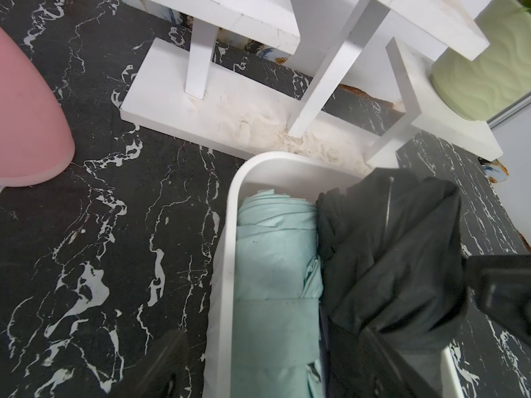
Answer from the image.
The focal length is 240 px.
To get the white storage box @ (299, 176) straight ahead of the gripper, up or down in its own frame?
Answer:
You'd move up.
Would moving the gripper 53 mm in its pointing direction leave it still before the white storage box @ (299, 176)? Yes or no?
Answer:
yes
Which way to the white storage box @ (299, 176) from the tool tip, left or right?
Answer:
The answer is right.
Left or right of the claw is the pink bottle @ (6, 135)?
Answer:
Left, that's it.
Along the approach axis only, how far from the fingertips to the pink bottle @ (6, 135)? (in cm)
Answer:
11.7 cm from the fingertips.
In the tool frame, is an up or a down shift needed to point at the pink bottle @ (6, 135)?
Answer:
You'd move up.
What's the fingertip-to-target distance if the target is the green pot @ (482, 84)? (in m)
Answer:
It measures 0.338 m.
